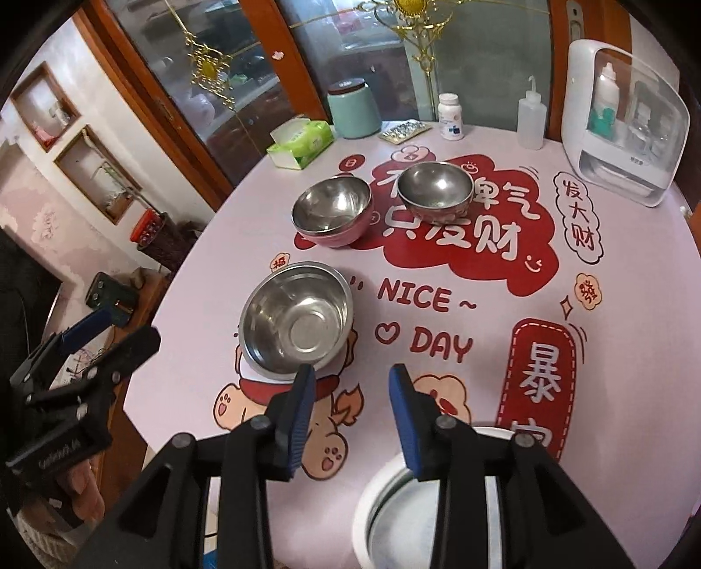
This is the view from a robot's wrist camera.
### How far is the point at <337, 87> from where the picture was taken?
About 45.8 cm.

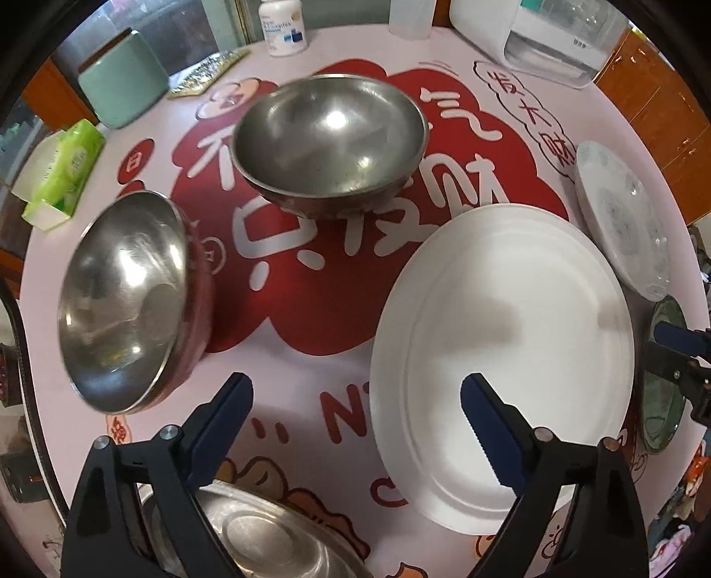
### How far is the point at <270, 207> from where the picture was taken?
About 17.8 cm.

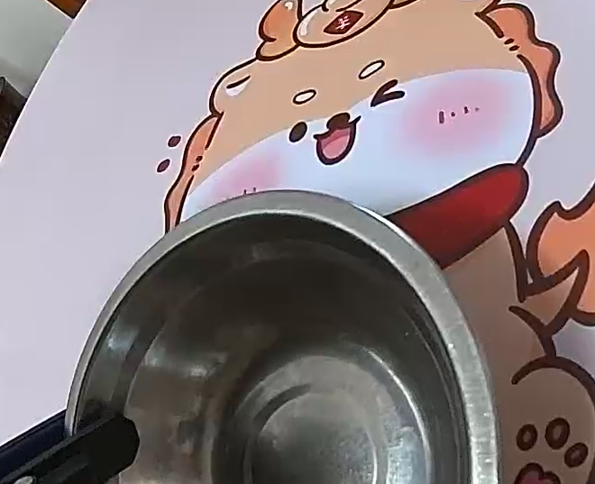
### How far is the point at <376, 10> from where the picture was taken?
About 24.9 cm.

